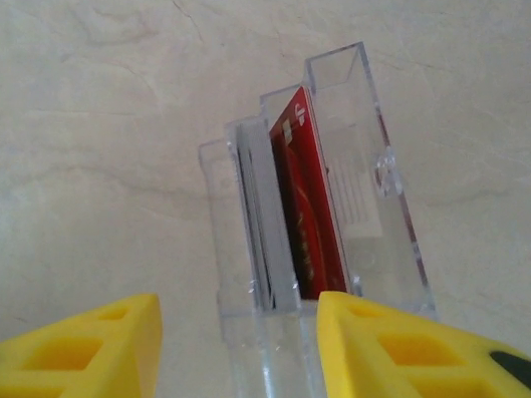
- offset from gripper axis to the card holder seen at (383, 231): Right by 0.086m, down by 0.062m
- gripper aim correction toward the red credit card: Right by 0.026m, up by 0.006m
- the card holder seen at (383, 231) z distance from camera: 0.227m
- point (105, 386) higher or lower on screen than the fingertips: Lower
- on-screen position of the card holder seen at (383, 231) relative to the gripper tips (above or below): Above
